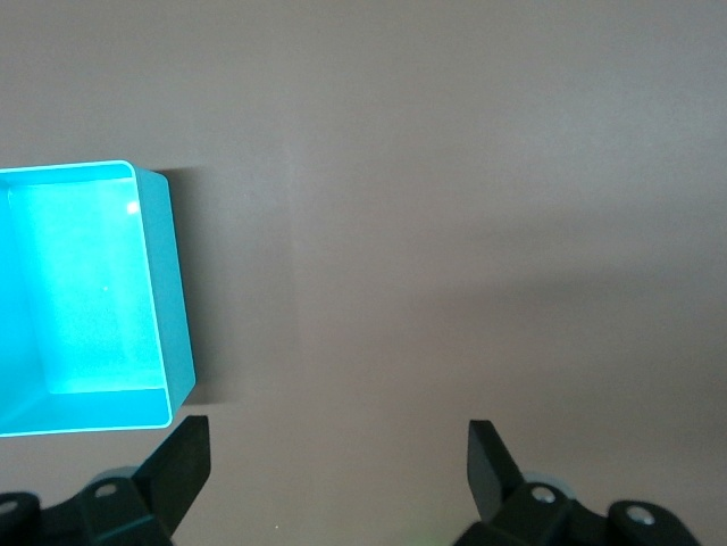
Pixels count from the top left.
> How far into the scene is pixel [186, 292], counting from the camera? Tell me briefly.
It's roughly 61.2 centimetres from the lens.
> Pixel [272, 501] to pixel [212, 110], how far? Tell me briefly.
About 56.7 centimetres, straight-line.
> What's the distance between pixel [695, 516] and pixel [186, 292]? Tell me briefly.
That's roughly 82.0 centimetres.
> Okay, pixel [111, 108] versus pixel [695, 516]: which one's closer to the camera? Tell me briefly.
Going with pixel [111, 108].
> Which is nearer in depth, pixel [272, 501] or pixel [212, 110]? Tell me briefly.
Looks like pixel [212, 110].
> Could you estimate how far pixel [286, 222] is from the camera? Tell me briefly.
Depth: 59.3 centimetres.
